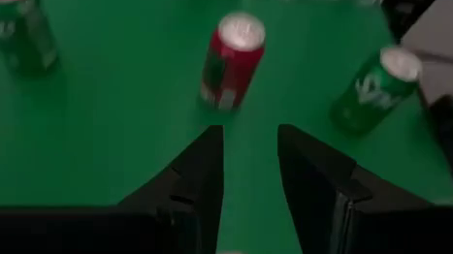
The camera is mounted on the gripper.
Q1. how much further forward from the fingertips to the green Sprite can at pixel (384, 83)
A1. Close to 10.1 inches.

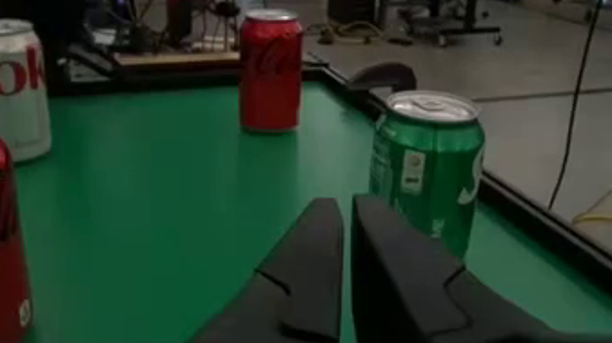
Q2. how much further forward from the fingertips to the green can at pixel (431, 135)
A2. Close to 8.3 inches.

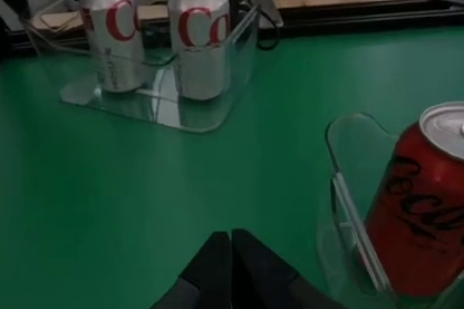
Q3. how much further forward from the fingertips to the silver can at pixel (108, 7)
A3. Close to 12.8 inches.

